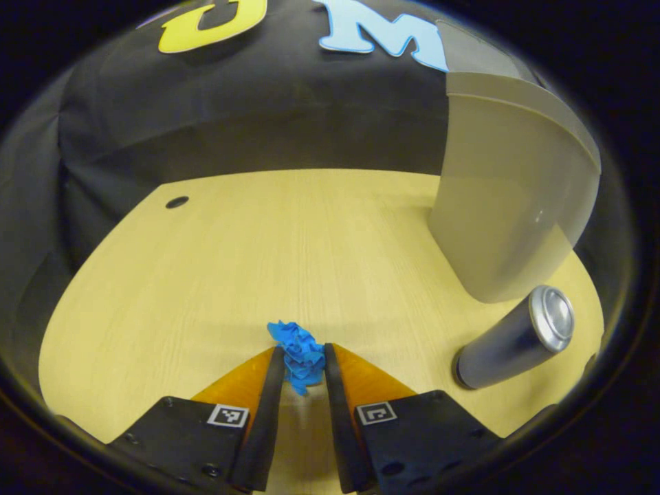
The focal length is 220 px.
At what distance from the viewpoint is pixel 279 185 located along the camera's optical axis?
0.442 m

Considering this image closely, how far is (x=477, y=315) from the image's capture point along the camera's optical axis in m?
0.202

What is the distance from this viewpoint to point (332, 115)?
0.424 m

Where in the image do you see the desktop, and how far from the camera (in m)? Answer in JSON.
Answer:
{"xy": [245, 261], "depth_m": 0.251}

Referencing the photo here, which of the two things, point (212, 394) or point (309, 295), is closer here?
point (212, 394)

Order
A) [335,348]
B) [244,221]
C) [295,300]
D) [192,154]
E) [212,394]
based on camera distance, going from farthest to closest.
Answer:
[192,154]
[244,221]
[295,300]
[335,348]
[212,394]

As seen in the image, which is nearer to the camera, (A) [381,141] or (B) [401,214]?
(B) [401,214]

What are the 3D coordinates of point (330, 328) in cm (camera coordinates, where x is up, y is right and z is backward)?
(-8.4, 0.2, -18.7)

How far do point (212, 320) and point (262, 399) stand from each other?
13.8cm

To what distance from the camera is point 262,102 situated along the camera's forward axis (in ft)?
1.246

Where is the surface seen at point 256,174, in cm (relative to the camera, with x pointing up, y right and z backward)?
(21.2, -17.9, -50.5)

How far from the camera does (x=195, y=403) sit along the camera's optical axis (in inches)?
2.08

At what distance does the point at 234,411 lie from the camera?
55mm

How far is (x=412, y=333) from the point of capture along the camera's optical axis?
0.612 feet

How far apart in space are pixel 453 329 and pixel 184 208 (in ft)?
1.598

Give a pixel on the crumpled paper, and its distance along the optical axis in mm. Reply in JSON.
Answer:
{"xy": [296, 354], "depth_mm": 132}

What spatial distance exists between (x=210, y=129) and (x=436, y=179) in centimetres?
60.0

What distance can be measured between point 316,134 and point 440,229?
1.210 ft

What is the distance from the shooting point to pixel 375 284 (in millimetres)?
234
